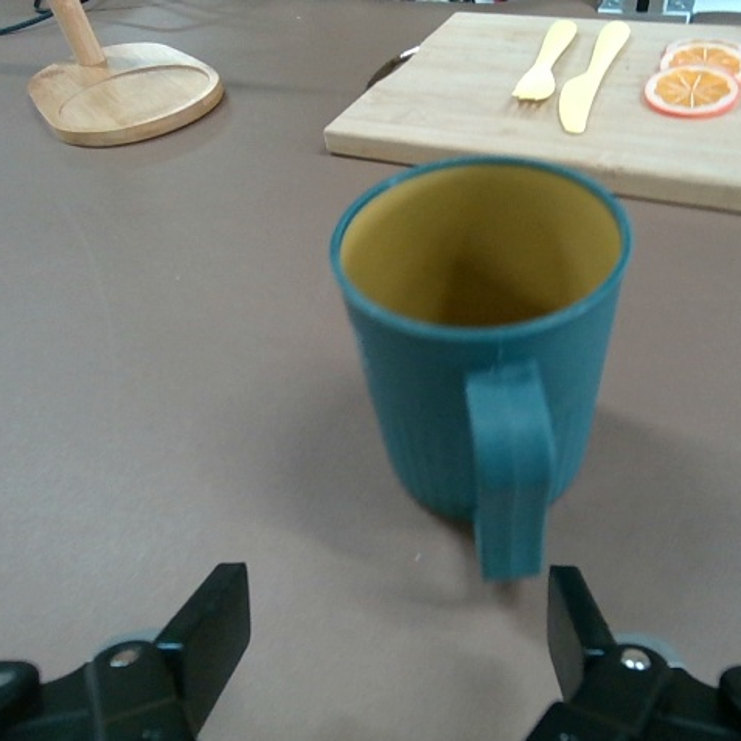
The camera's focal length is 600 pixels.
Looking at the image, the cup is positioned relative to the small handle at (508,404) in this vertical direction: up.
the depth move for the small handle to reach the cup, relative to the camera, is farther
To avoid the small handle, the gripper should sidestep left.
